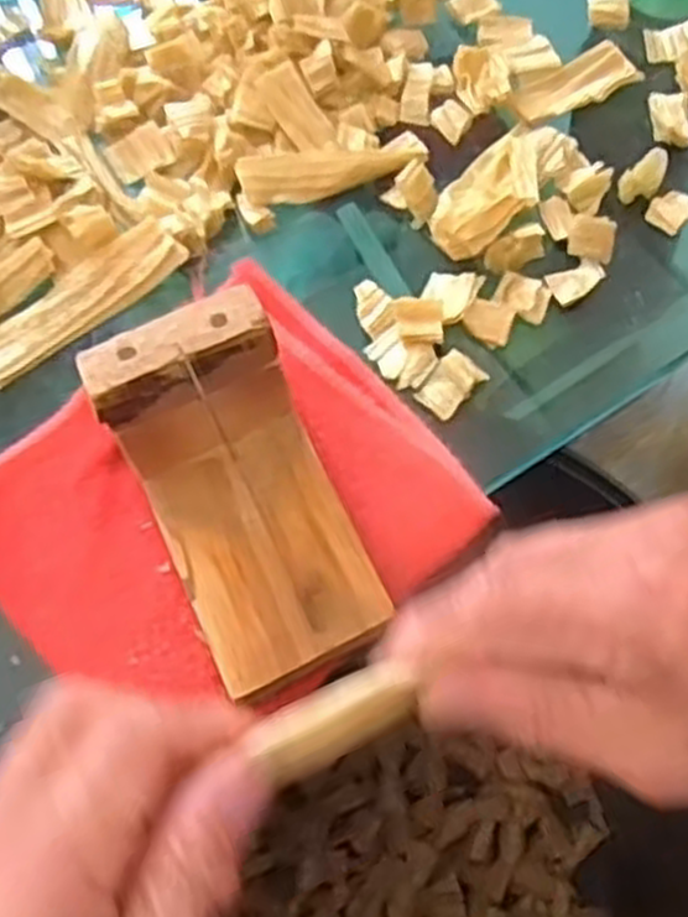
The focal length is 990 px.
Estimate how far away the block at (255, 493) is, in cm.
32.9
